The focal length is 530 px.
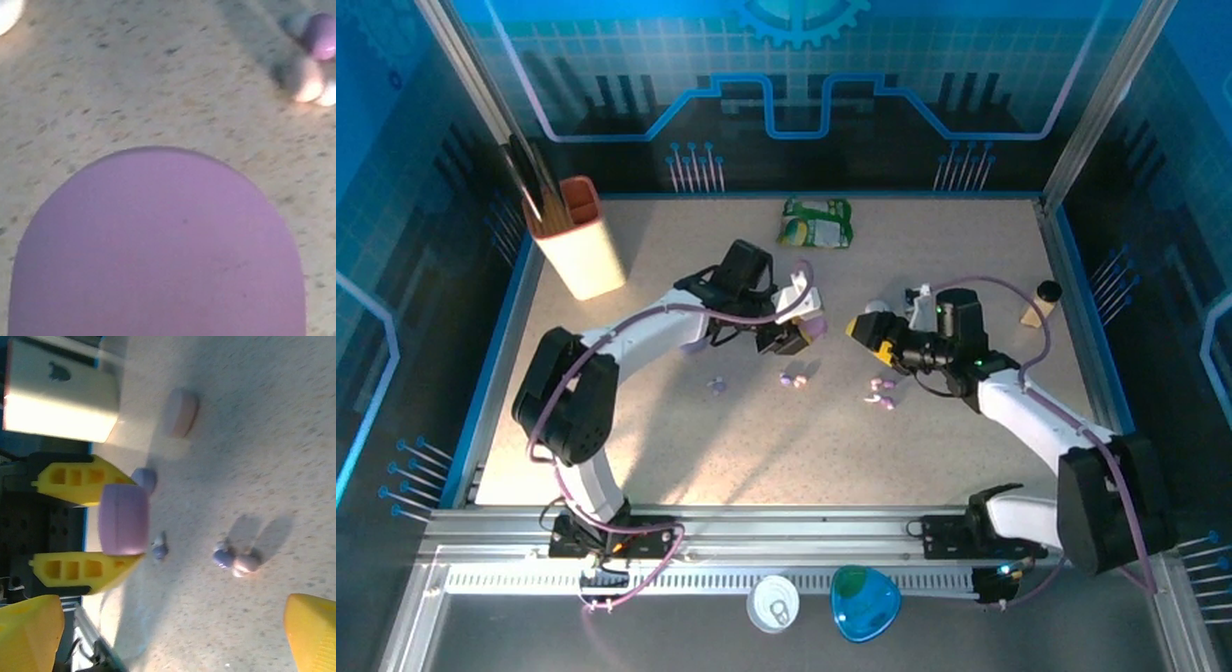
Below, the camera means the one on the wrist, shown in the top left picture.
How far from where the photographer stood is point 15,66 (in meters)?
0.24

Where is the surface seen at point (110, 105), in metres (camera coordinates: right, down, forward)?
(-0.026, -0.028, 0.238)

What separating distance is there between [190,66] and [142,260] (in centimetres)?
18.8

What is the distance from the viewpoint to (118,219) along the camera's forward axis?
0.225 feet

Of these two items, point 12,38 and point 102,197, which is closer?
point 102,197

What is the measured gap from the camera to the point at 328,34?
238 mm

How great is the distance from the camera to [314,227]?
8.68 inches

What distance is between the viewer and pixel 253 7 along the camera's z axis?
25.8 cm

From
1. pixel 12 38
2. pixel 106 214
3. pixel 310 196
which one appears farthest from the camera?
pixel 12 38

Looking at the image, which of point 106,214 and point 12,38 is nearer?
point 106,214

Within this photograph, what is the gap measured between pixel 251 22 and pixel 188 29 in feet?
0.10

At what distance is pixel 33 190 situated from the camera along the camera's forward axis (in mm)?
223

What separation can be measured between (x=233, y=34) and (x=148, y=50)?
0.133ft

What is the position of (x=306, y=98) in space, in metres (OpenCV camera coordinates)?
(0.060, -0.030, 0.233)

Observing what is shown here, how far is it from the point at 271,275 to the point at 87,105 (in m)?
0.18

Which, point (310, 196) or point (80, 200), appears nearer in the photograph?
point (80, 200)

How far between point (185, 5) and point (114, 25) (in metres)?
0.04

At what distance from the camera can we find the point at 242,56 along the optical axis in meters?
0.25

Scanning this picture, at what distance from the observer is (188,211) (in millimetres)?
69

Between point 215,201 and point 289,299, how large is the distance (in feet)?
0.05

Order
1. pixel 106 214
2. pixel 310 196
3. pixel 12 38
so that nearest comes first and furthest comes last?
pixel 106 214 < pixel 310 196 < pixel 12 38

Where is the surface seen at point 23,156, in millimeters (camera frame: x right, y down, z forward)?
(-63, -5, 228)

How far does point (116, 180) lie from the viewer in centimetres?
7.0
